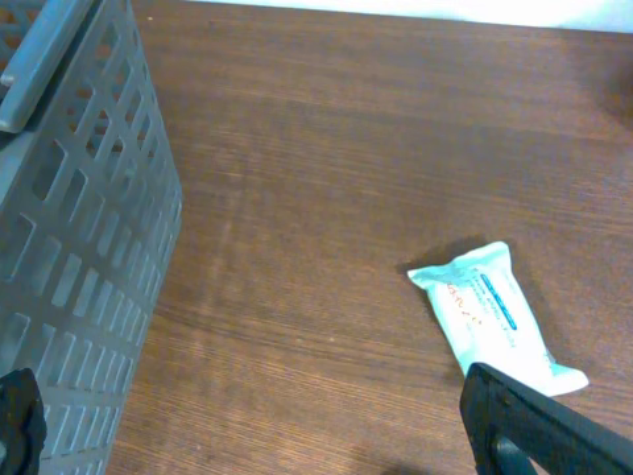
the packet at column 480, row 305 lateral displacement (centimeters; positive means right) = +18
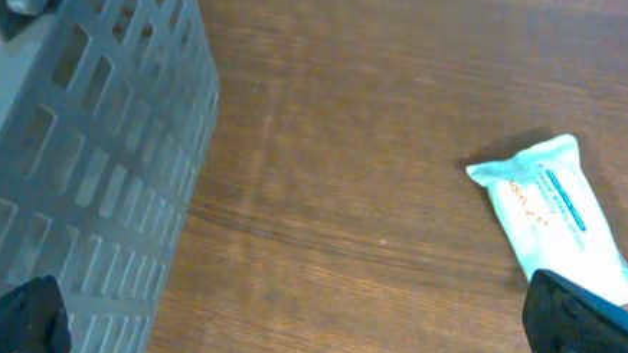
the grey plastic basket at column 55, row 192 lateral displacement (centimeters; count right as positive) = -10
